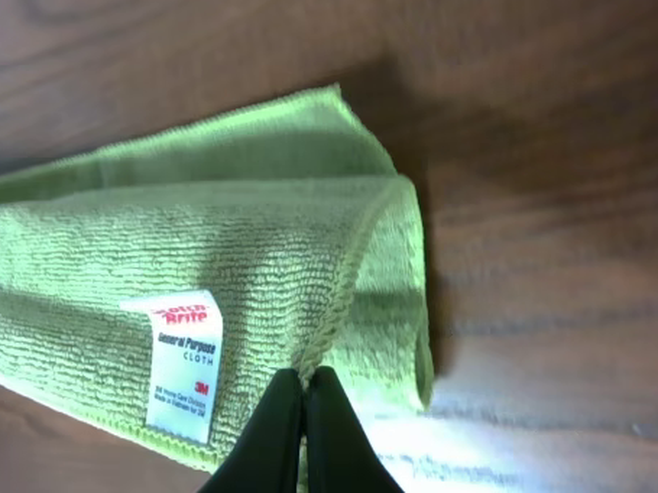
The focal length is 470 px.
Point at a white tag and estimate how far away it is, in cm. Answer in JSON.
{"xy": [184, 314], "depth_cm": 15.5}
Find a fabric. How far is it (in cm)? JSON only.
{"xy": [252, 206], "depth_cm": 15.5}
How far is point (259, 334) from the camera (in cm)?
14.0
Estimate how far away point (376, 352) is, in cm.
14.8
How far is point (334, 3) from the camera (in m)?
0.172
